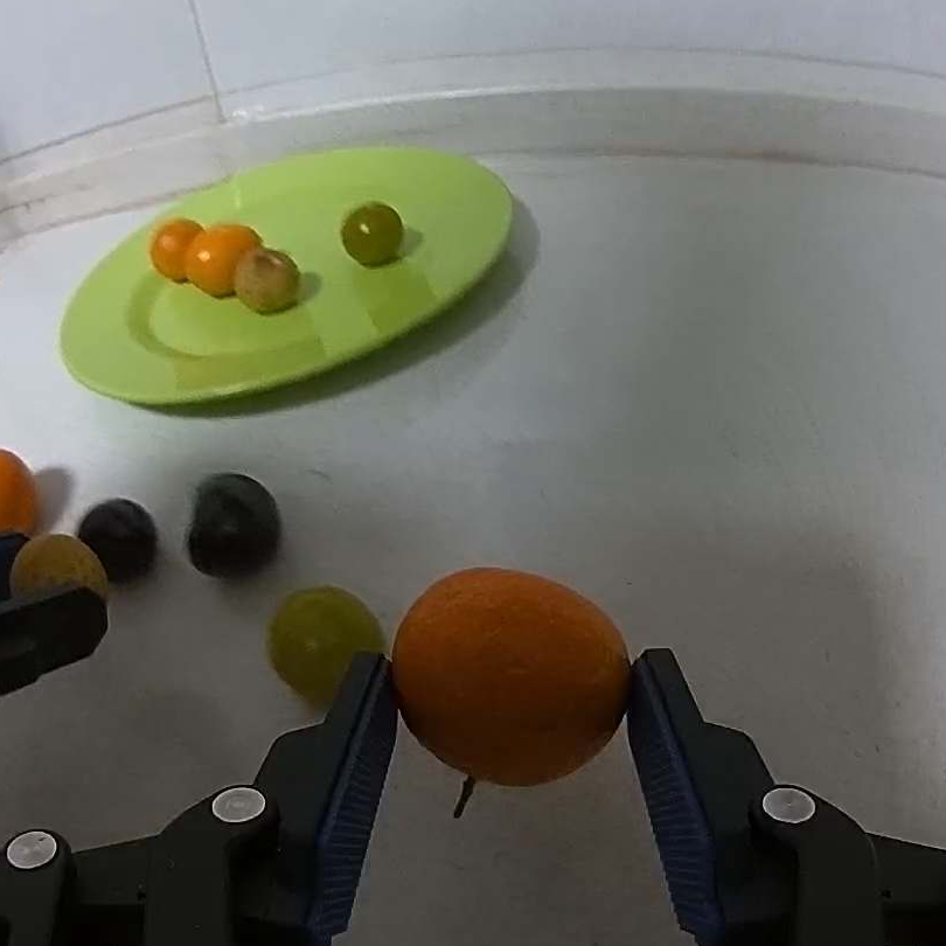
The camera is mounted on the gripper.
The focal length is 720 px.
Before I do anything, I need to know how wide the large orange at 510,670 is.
3.7 cm.

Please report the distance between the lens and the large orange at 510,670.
10.0 cm.

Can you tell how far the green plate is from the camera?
28.1 cm.

